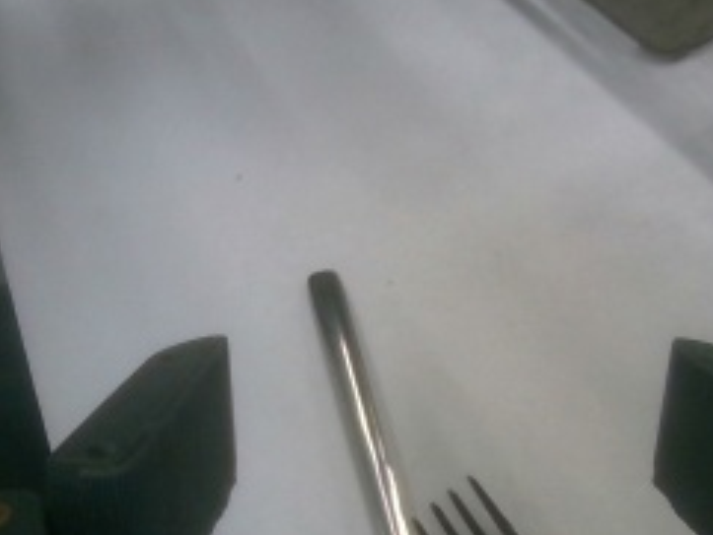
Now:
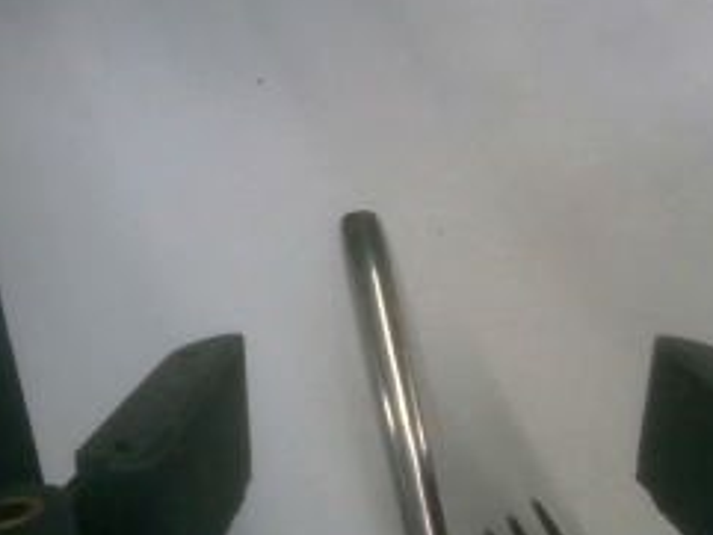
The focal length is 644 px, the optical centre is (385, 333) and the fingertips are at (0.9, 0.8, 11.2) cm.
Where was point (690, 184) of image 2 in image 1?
[589, 231]
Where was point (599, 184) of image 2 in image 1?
[516, 237]
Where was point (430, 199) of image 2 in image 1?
[379, 258]
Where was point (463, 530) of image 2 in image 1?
[415, 506]
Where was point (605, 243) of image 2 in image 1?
[525, 282]
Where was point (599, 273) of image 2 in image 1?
[522, 305]
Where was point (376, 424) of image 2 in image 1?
[343, 436]
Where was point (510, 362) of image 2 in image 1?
[452, 377]
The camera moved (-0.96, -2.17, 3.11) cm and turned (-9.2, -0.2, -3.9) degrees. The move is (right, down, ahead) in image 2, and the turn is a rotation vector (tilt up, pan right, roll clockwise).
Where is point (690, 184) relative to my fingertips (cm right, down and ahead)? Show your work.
Match in image 1: (589, 231)
Lens distortion: small
Without the rotation = (589, 231) rotated by (9.2, 0.2, 3.9) degrees = (610, 136)
Disparity in x = 610 - 690 = -80 px
Pixels from centre = 610 - 385 = 225 px
Depth = (focal length * move right - pixels from centre * move ahead) / disparity = (644 * (-0.96) - 225 * 3.11) / (-80) = (-618.24 - 699.75) / (-80) = -1317.99 / (-80) = 16.5 cm
Right of the camera = (x - centre x) * depth / focal length = (690 - 385) * 16.5 / 644 = 7.8 cm
Down from the camera = (y - centre y) * depth / focal length = (184 - 333) * 16.5 / 644 = -3.8 cm
Offset = (right, down, depth) - fingertips = (7.8, -3.8, 16.5) - (0.9, 0.8, 11.2) = (6.9, -4.6, 5.3) cm
Is that point where the fingertips would close? no
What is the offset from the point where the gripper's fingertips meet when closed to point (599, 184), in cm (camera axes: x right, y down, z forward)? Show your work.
Match in image 1: (516, 237)
Lens distortion: small
Without the rotation = (516, 237) rotated by (9.2, 0.2, 3.9) degrees = (533, 137)
Disparity in x = 533 - 599 = -66 px
Pixels from centre = 533 - 385 = 148 px
Depth = (focal length * move right - pixels from centre * move ahead) / disparity = (644 * (-0.96) - 148 * 3.11) / (-66) = (-618.24 - 460.28) / (-66) = -1078.52 / (-66) = 16.3 cm
Right of the camera = (x - centre x) * depth / focal length = (599 - 385) * 16.3 / 644 = 5.4 cm
Down from the camera = (y - centre y) * depth / focal length = (184 - 333) * 16.3 / 644 = -3.8 cm
Offset = (right, down, depth) - fingertips = (5.4, -3.8, 16.3) - (0.9, 0.8, 11.2) = (4.5, -4.6, 5.1) cm
Is that point where the fingertips would close? no
